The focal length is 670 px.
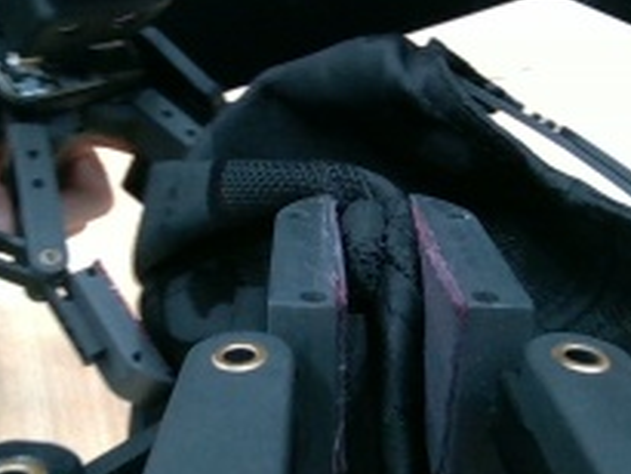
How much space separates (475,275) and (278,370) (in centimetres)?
2.9

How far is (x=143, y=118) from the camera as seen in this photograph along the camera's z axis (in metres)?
0.244

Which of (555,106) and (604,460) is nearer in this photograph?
(604,460)

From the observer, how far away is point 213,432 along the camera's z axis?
0.062m

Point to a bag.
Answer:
(589, 244)

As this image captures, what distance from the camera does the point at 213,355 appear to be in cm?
7.2

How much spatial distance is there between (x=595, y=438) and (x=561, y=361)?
0.040 ft

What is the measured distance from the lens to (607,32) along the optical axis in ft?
1.875

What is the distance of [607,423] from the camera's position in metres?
0.062

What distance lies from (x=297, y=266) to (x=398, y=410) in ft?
0.078

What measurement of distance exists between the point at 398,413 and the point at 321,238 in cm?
2.6

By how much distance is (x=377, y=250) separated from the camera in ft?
0.351

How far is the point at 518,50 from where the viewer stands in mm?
566

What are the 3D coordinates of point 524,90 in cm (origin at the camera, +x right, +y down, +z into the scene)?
(16.3, -11.4, 51.5)

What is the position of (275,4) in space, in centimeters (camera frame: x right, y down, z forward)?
(-6.6, -38.7, 110.0)

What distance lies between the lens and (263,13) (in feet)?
3.602
